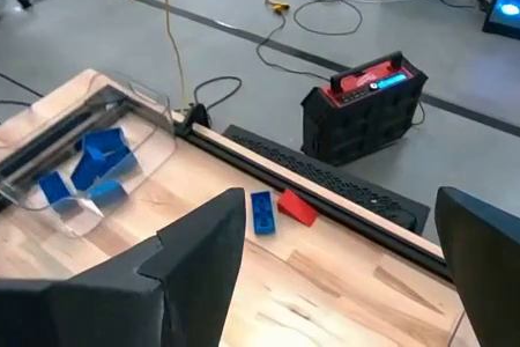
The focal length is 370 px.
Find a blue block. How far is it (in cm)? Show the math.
Pixel: (262, 212)
Endpoints: (261, 191), (265, 235)
Apparent size = √((265 - 261)² + (235 - 191)²) = 44 px
True size ≈ 6.9 cm
Depth = focal length · true size / apparent size = 370 · 6.9 / 44 = 58.0 cm
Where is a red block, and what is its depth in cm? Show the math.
Pixel: (297, 208)
Endpoints: (279, 197), (315, 219)
Apparent size = √((315 - 279)² + (219 - 197)²) = 42 px
True size ≈ 6.7 cm
Depth = focal length · true size / apparent size = 370 · 6.7 / 42 = 59.0 cm
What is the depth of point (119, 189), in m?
0.585
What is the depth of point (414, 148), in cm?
179.0
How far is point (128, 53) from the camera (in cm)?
222.8
